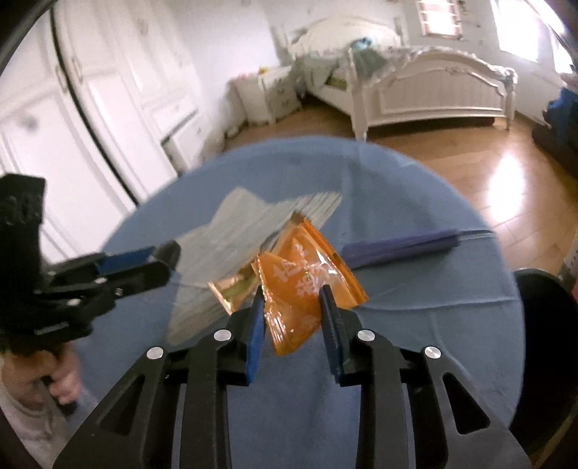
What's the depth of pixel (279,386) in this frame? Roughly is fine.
13 cm.
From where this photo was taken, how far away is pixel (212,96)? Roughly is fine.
207 cm.
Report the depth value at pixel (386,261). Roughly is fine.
17 cm.
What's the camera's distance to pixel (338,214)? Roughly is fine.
22 cm.
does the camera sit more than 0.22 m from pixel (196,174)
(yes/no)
Yes.
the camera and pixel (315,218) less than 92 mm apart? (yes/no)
No.
